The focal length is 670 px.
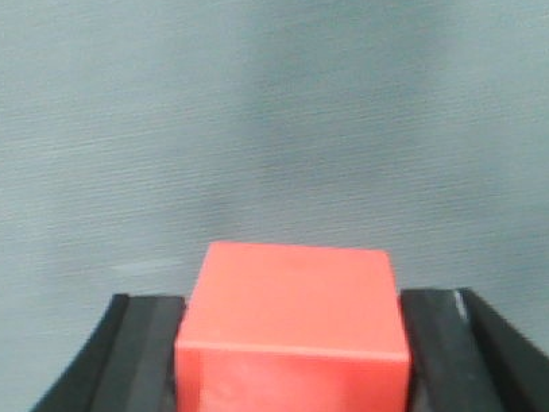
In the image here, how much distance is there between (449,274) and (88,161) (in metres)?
0.113

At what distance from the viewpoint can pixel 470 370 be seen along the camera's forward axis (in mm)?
93

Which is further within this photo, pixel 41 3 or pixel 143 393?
pixel 41 3

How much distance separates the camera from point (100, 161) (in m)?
0.203

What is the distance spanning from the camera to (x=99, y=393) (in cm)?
9.0

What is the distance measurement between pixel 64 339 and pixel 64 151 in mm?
55

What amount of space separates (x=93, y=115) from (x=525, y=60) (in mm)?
131

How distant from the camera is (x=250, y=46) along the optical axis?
0.658 ft

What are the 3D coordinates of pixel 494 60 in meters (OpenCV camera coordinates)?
(0.065, -0.043, 0.195)

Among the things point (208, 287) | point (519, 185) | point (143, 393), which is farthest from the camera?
point (519, 185)

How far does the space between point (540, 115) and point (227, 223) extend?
98 mm

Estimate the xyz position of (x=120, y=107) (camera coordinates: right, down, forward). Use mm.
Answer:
(-47, -30, 203)

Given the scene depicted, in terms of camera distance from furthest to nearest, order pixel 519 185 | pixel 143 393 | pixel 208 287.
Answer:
pixel 519 185, pixel 208 287, pixel 143 393

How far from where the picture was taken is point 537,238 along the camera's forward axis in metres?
0.194

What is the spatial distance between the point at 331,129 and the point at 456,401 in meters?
0.121

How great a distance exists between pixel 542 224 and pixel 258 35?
101 millimetres

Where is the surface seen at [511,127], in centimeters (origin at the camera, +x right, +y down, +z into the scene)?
(7.0, -2.3, 19.5)

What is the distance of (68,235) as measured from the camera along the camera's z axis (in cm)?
20.2

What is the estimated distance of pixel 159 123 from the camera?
20.2 cm

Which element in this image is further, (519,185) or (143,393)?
(519,185)

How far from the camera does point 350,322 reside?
0.105 m

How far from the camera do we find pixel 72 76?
20.3 cm
